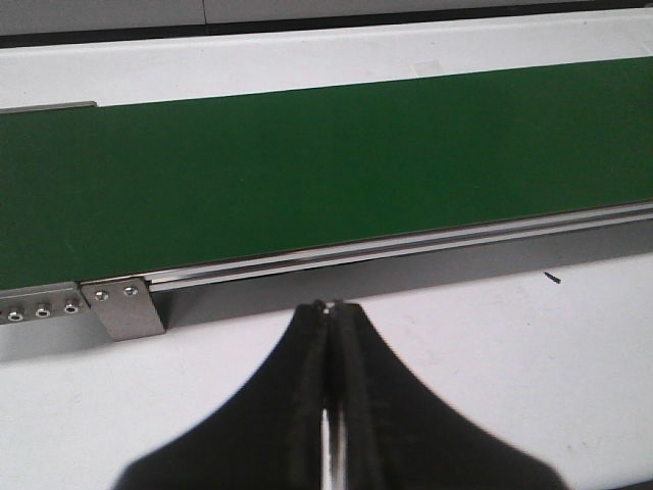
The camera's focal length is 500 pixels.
The z-distance from the camera to the spot at pixel (x=333, y=335) is 108 millimetres.
Going straight from the spot at pixel (x=228, y=151) to the spot at pixel (x=333, y=335) covers 259 millimetres.
The spot at pixel (x=299, y=282) and the spot at pixel (x=244, y=325) are 51 millimetres apart.
The depth at the spot at pixel (x=228, y=151) is 346 millimetres.
Out of the spot at pixel (x=244, y=325) and the spot at pixel (x=476, y=86), the one further from the camera is the spot at pixel (x=476, y=86).
The camera sees the spot at pixel (x=623, y=357) at a depth of 341 millimetres.
Seen from the camera, the spot at pixel (x=299, y=282) lies at a depth of 366 millimetres.
From the viewpoint of this photo, the spot at pixel (x=188, y=107) is 372 millimetres away.
